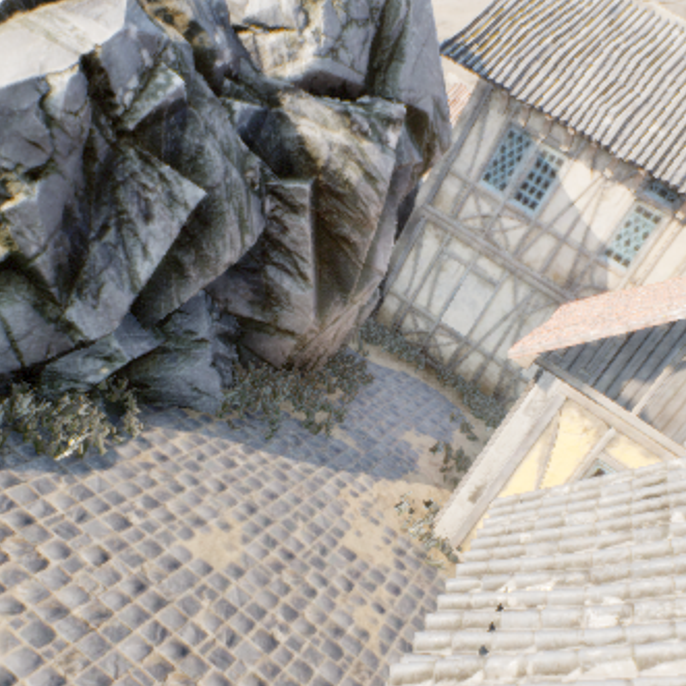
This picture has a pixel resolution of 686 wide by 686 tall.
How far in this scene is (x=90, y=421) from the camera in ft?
26.3

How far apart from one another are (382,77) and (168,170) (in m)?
4.16

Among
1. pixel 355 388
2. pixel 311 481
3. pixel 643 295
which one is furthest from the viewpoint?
pixel 355 388

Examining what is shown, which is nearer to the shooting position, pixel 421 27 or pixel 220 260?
pixel 220 260

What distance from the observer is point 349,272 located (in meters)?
11.4

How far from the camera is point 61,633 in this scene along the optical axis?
5522 mm

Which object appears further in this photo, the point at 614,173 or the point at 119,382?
the point at 614,173

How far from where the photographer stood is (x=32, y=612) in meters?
5.58

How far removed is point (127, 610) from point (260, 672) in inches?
53.9

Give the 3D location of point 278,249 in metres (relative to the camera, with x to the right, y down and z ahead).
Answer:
(-0.96, -1.36, 10.46)

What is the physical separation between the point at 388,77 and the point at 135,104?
4.26m

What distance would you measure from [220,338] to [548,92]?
27.7 feet

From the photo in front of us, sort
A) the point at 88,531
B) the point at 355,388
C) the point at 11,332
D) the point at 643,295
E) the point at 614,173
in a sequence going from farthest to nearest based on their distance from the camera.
the point at 614,173 > the point at 355,388 > the point at 643,295 > the point at 11,332 > the point at 88,531

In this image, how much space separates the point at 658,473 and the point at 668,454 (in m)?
4.17

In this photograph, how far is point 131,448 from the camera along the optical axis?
810 cm

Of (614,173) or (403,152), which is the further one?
(614,173)

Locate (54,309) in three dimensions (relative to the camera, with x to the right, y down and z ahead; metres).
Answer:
(-3.38, -0.34, 8.13)

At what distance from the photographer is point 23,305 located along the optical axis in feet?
26.2

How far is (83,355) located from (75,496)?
2001 millimetres

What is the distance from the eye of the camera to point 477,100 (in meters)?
14.4

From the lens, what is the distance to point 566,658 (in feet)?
7.53

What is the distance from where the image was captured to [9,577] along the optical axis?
5797 mm

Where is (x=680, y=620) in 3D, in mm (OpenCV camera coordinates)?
(1442, 1187, 2635)
